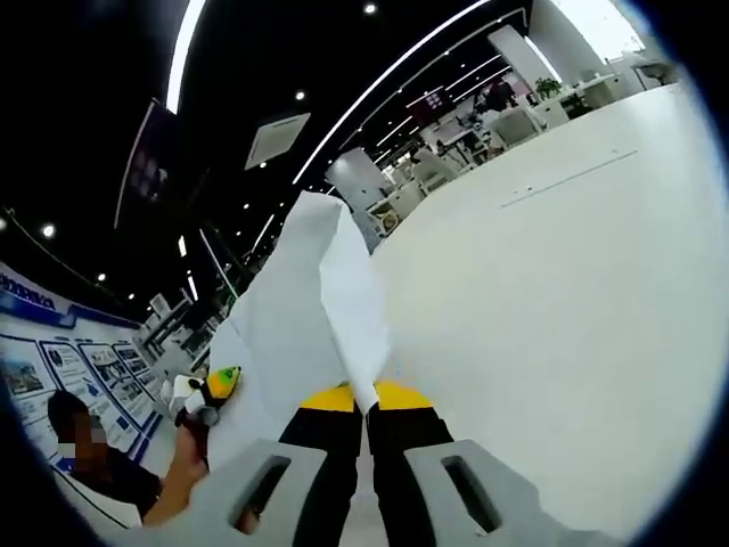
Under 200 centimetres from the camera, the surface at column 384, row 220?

no

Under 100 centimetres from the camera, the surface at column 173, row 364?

no

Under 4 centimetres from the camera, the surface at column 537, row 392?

no

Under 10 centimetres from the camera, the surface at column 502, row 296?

no

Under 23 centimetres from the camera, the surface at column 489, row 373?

yes

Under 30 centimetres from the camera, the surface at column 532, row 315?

yes

